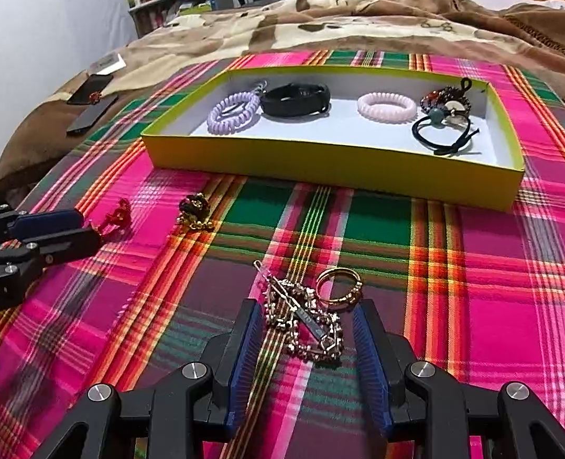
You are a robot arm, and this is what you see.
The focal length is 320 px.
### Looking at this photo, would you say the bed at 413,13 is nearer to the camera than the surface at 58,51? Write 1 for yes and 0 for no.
1

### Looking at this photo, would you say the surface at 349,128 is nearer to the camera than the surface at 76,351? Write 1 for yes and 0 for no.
0

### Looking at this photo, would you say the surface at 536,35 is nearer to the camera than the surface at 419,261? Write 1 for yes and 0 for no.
0

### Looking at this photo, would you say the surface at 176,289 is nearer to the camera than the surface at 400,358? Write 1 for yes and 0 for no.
0

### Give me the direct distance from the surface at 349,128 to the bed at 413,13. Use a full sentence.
Taking depth into account, the surface at 349,128 and the bed at 413,13 are 98.6 cm apart.

